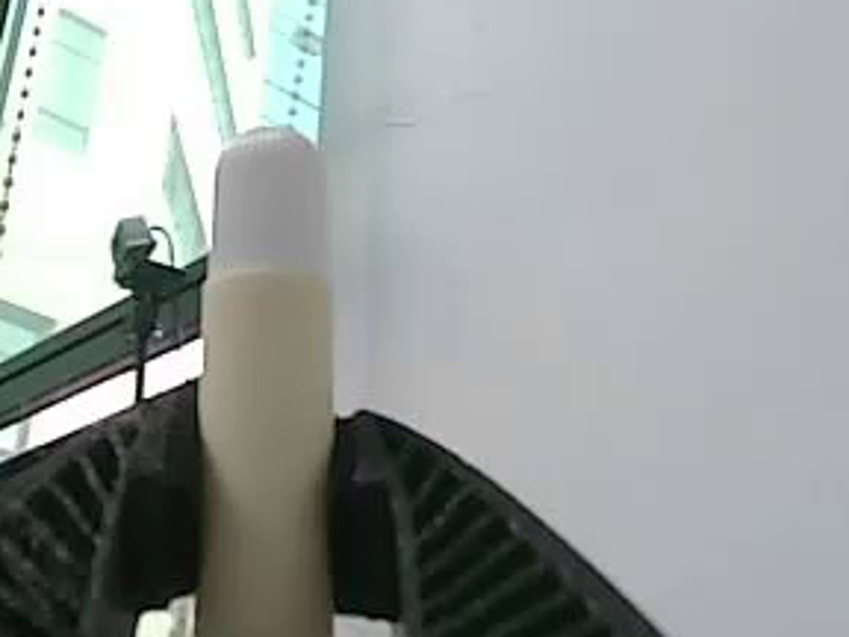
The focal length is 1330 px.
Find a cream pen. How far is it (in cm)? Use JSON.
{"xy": [272, 322], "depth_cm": 13.0}
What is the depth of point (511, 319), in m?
0.688
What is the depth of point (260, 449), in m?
0.127
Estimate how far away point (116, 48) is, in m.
1.416
